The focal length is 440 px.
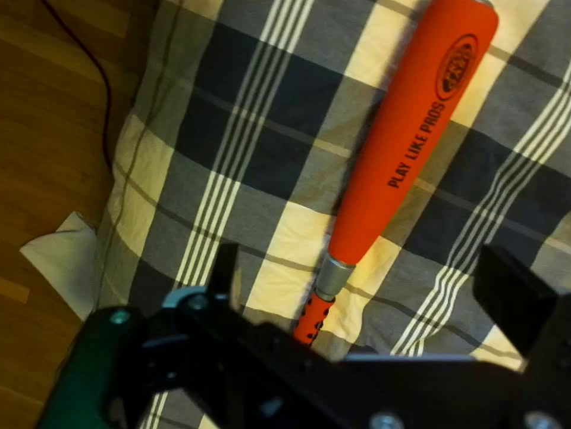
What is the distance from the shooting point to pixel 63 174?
121.2cm

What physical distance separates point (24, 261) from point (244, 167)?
1.126 meters

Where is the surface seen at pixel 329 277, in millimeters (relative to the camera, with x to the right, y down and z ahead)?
(53, 76, 530)

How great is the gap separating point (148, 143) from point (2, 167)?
895 millimetres

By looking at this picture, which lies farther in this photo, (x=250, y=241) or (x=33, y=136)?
(x=33, y=136)

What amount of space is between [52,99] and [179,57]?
2.572ft

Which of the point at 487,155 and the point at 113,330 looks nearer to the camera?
the point at 113,330

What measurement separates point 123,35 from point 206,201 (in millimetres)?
740

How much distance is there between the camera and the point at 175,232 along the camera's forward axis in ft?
1.832

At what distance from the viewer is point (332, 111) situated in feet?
1.596

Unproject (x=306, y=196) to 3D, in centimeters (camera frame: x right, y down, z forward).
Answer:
(2.4, -2.1, 52.3)

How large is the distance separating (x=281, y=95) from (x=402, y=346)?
1.177 feet

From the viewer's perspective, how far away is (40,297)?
4.491ft

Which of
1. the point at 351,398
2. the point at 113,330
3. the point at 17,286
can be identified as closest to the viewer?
the point at 351,398

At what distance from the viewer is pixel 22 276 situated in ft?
4.407

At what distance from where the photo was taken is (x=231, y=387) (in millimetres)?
96

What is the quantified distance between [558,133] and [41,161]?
1.211 m

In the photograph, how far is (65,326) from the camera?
4.611 ft

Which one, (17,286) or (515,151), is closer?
(515,151)

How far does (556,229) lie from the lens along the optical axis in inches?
20.77

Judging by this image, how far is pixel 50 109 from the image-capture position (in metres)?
1.143

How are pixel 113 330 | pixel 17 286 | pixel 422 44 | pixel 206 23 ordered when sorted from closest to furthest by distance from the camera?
pixel 113 330
pixel 422 44
pixel 206 23
pixel 17 286

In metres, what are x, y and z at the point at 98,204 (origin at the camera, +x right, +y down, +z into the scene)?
(-0.539, -0.030, 1.241)
